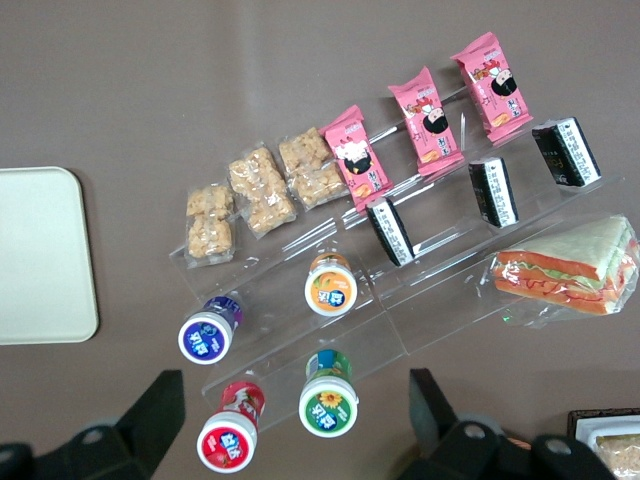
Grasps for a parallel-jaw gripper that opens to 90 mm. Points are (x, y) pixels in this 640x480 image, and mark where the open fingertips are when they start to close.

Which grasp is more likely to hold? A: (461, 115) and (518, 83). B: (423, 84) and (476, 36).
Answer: A

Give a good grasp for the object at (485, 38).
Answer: [[460, 118], [517, 78]]

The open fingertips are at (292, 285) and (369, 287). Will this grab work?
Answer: Yes

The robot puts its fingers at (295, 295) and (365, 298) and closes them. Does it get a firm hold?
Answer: Yes

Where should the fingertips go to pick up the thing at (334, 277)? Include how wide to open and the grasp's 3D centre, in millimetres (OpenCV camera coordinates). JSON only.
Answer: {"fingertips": [[298, 284], [364, 284]], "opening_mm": 74, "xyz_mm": [8, 49, 435]}

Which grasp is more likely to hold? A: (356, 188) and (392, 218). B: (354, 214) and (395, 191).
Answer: B

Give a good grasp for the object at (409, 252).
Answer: [[368, 239], [408, 220]]

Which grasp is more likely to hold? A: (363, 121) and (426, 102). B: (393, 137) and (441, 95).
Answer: B

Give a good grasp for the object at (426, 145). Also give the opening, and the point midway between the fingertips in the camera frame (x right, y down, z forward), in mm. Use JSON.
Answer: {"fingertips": [[392, 140], [454, 120]], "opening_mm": 85, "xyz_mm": [131, -146, 509]}

